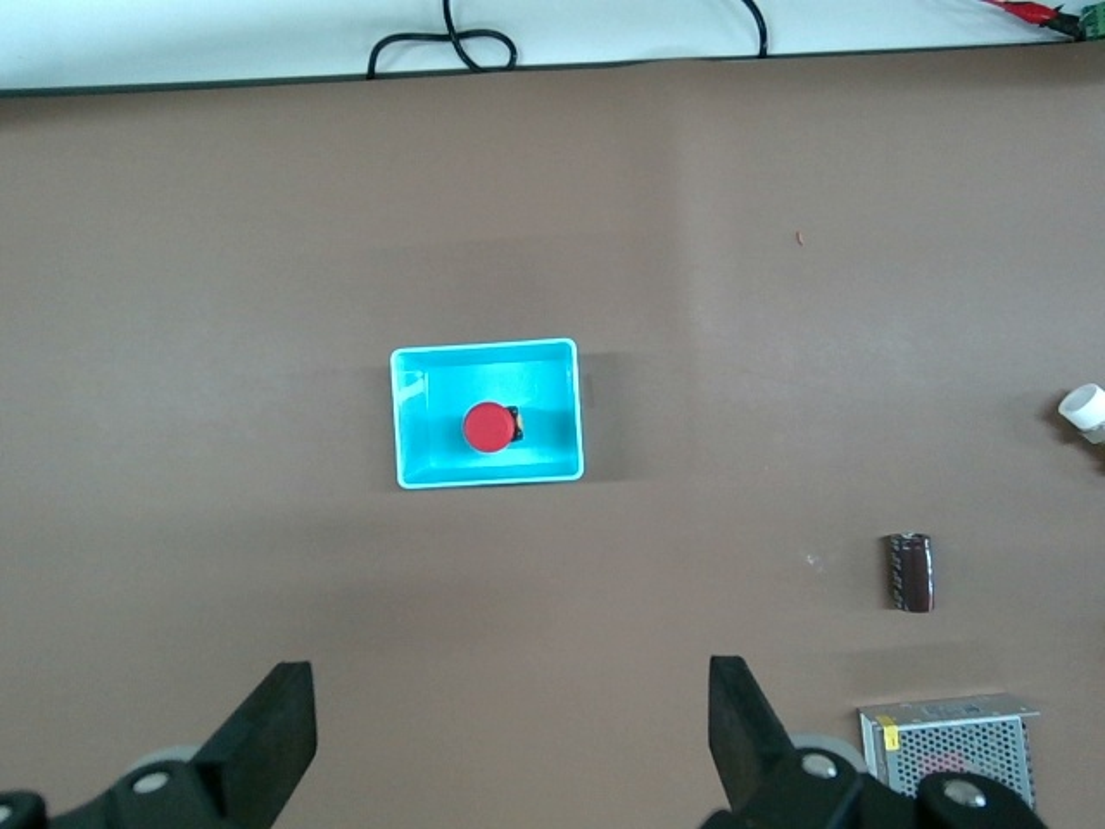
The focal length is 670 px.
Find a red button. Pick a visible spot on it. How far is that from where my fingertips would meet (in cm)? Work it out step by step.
Where the fingertips would meet: at (515, 674), depth ≈ 16.4 cm
Red button: at (489, 422), depth ≈ 50.8 cm
Ahead = object depth - fingertip depth = 50.8 - 16.4 = 34.4 cm
Right of the fingertips ≈ -4.1 cm
Down from the fingertips ≈ -6.2 cm
Total distance = √(ahead² + right² + down²) = √(34.4² + (-4.1)² + (-6.2)²) = 35.2 cm
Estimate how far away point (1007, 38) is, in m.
0.566
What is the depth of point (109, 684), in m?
0.600
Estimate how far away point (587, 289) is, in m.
0.581
